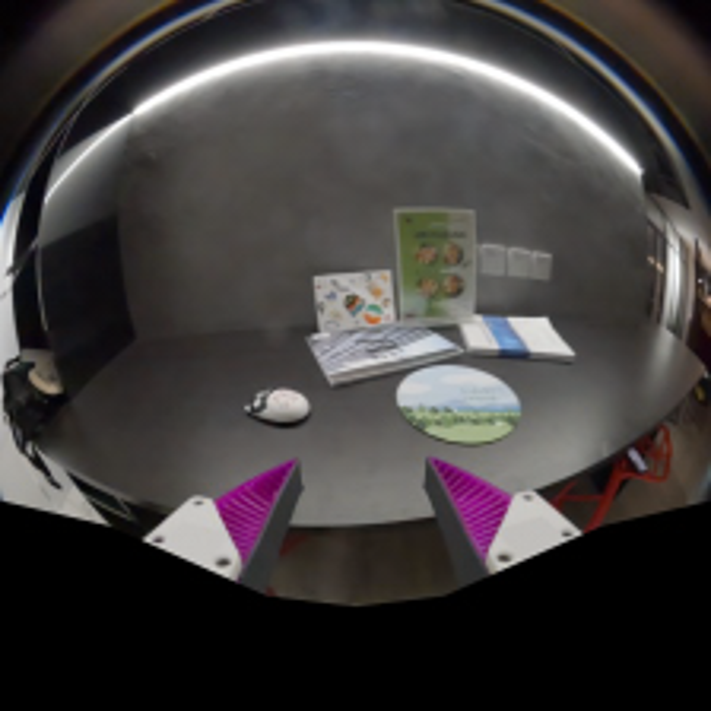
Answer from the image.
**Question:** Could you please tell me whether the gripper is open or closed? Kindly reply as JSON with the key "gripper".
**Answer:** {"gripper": "open"}

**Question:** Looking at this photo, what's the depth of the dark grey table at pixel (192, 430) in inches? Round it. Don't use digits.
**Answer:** Fifteen inches

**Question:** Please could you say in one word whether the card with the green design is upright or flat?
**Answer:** Upright

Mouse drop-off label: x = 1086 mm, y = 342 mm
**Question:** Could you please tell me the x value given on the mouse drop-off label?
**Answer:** 1086 mm

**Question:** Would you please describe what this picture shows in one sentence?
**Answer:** A gripper with purple ribbed fingers faces a dark table holding a computer mouse, a round mat with a landscape picture, some booklets or papers, and two cards standing near a grey wall.

